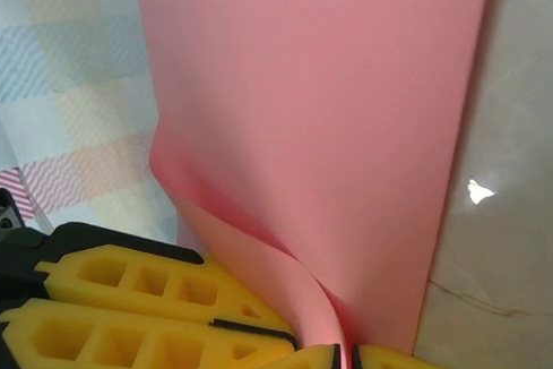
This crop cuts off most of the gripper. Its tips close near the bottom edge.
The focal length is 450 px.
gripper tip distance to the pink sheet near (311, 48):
6.3 centimeters
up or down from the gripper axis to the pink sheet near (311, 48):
up
